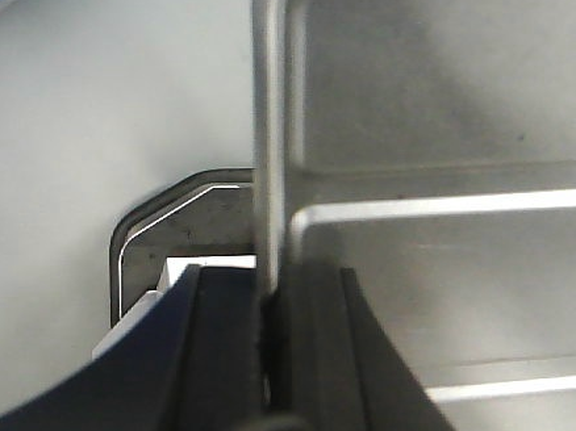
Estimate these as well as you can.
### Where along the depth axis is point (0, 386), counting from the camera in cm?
From the viewpoint of this photo, point (0, 386) is 98.6 centimetres away.

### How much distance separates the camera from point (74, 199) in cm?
From where the picture was taken, point (74, 199) is about 89.9 centimetres away.

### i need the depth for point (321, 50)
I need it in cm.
The camera is separated from point (321, 50) by 13.1 centimetres.

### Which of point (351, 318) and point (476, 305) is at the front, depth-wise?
Of point (351, 318) and point (476, 305), the one in front from the camera's view is point (351, 318).

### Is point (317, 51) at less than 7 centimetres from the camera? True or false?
false

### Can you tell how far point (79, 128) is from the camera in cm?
Looking through the camera, point (79, 128) is about 88.5 centimetres away.

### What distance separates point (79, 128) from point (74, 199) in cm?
Taking depth into account, point (79, 128) and point (74, 199) are 10.1 centimetres apart.

